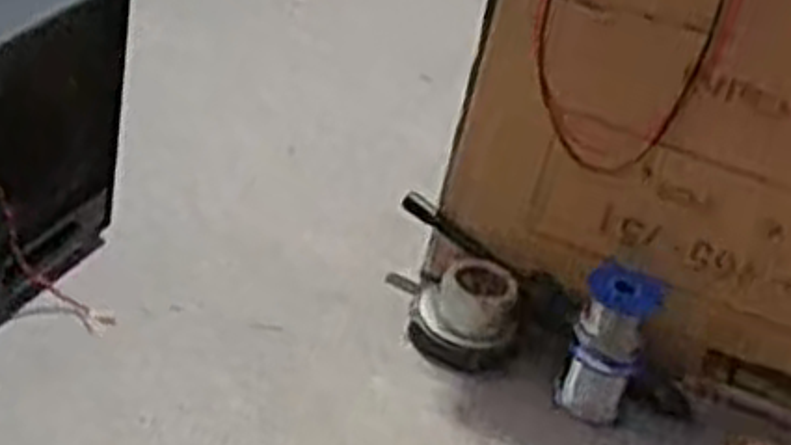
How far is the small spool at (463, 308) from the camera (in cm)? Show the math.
Opposite edges: (465, 257), (465, 372)
True size: about 10.5 cm
Size in the image = 372 - 257 = 115 px
Focal length: about 1320 px
Distance from the camera = focal length * true size / size in the image = 1320 * 10.5 / 115 = 120.5 cm
